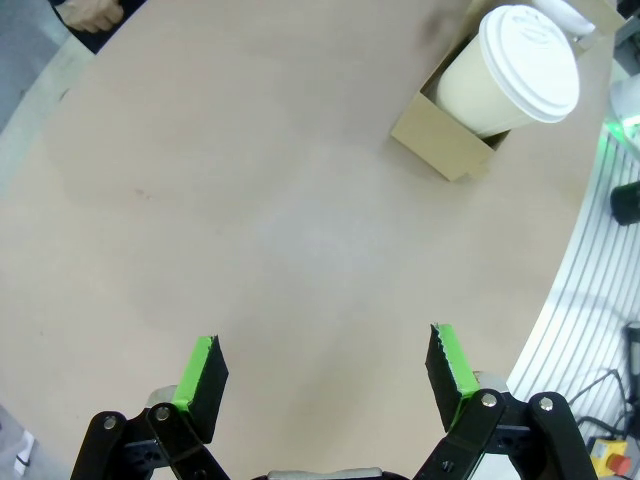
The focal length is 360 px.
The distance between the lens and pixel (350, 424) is 12.9 inches.
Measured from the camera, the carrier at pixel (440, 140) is 12.3 inches away.
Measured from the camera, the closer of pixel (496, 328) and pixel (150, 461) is pixel (150, 461).
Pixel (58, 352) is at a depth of 12.1 inches.
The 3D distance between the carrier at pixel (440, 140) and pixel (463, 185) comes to 3.0 inches.
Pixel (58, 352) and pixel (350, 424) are 12.6 inches apart.
